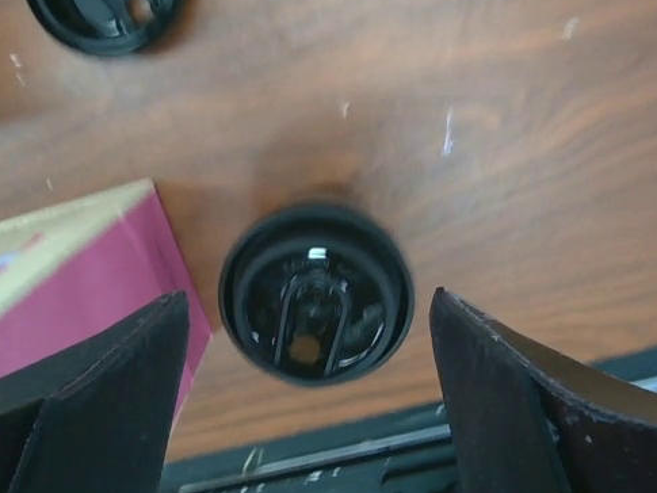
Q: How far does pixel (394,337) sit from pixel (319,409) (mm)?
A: I get 158 millimetres.
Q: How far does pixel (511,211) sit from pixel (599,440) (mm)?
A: I get 275 millimetres.
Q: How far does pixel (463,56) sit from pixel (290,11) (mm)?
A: I get 99 millimetres.
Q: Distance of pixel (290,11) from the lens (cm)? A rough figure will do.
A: I'd estimate 29 centimetres.
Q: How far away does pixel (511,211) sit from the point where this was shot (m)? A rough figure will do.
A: Close to 0.32 metres.
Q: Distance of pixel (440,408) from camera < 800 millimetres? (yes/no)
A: yes
